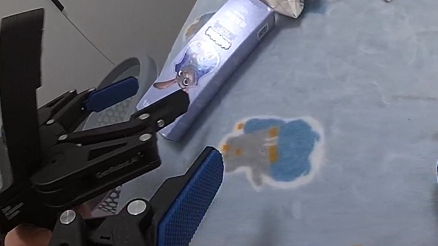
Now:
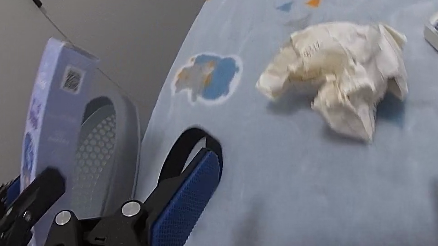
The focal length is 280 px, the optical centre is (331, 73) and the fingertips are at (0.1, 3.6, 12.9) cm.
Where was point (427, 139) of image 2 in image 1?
[338, 15]
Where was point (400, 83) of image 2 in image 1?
out of view
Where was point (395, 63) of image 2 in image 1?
out of view
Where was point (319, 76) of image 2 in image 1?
out of view
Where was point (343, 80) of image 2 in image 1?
out of view
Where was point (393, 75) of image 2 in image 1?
out of view
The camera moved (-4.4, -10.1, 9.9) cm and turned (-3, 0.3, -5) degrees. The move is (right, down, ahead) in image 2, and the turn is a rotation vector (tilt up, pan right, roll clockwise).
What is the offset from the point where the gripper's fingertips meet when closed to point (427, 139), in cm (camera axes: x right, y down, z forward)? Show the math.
In image 1: (338, 15)
Lens distortion: small
Without the rotation = (338, 15) rotated by (3, -0.3, 5) degrees = (342, 0)
Shift in y = 0 - 139 = -139 px
Pixels from centre = 0 - 73 = -73 px
Depth = (focal length · move down - pixels from centre · move ahead) / shift = (280 · (-10.1) - (-73) · 9.9) / (-139) = (-2828 - (-722.7)) / (-139) = -2105.3 / (-139) = 15.1 cm
Right of the camera ≈ 5.6 cm
Down from the camera ≈ 3.8 cm
From the fingertips = (right, down, depth) - fingertips = (5.6, 3.8, 15.1) - (0.1, 3.6, 12.9) = (5.5, 0.2, 2.2) cm
Would the fingertips close on that exact spot? no
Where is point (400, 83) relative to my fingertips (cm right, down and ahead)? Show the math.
In image 1: out of view, so can't triangulate
Depth by eye ≈ 14.4 cm
Right of the camera = (x - centre x) · depth / focal length = (400 - 331) · 14.4 / 280 = 3.5 cm
Down from the camera = (y - centre y) · depth / focal length = (83 - 73) · 14.4 / 280 = 0.5 cm
From the fingertips = (right, down, depth) - fingertips = (3.5, 0.5, 14.4) - (0.1, 3.6, 12.9) = (3.4, -3.1, 1.5) cm
Would the fingertips close on that exact spot? no
